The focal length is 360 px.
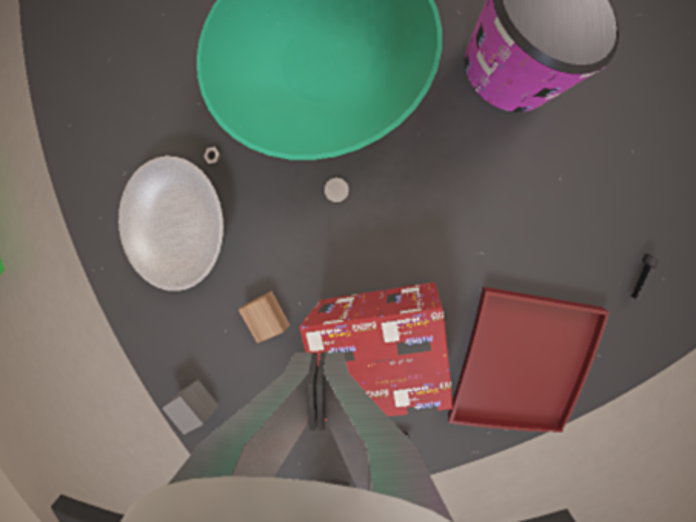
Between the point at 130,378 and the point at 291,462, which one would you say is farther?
the point at 130,378

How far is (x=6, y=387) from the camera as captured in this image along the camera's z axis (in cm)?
150.7

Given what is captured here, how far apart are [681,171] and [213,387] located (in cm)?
50.2

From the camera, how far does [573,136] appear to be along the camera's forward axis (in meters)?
0.234

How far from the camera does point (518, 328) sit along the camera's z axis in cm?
26.9

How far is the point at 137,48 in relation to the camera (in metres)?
0.274

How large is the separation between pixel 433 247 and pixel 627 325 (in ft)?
0.663

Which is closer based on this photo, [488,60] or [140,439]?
[488,60]

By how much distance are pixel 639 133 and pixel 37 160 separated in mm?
1842

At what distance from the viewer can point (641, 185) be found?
0.752 ft

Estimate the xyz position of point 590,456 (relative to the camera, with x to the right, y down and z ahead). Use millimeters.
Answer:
(898, 707, 963)

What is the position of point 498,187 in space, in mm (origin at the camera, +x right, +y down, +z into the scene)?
(115, -57, 253)

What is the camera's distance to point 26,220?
116.5 cm

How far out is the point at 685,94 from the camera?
0.200 metres

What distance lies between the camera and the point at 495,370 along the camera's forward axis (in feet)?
0.914

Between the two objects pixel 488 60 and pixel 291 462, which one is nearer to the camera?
pixel 488 60

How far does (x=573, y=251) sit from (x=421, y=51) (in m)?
0.194
